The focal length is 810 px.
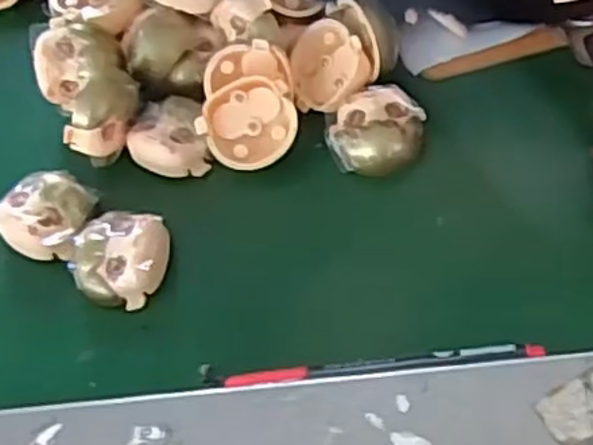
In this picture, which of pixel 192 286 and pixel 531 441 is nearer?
pixel 531 441

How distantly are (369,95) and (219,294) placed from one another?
0.130 metres

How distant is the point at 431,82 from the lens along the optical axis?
1.477 ft

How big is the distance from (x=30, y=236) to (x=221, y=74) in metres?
0.127

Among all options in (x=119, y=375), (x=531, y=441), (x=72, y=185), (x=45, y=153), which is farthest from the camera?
(x=45, y=153)

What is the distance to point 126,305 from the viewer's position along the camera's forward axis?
414mm

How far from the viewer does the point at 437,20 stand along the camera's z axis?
1.467 feet

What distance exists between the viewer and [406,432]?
0.331m

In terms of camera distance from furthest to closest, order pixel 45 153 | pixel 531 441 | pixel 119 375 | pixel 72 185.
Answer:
pixel 45 153
pixel 72 185
pixel 119 375
pixel 531 441

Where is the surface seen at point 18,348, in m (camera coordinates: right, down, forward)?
(-0.133, 0.060, 0.416)

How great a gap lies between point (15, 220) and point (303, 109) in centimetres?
15.7

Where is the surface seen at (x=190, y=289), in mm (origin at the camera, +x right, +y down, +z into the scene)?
(-53, 34, 424)

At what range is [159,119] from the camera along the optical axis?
0.445m

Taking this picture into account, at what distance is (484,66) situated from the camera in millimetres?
447

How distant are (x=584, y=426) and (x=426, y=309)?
0.378 feet

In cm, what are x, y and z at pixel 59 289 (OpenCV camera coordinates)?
(-11.8, 3.3, 42.9)

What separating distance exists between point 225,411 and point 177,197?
0.452ft

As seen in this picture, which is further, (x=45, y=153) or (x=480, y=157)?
(x=45, y=153)

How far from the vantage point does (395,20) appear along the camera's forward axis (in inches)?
17.60

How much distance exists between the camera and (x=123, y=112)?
17.40 inches

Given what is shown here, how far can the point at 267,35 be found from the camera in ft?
1.471
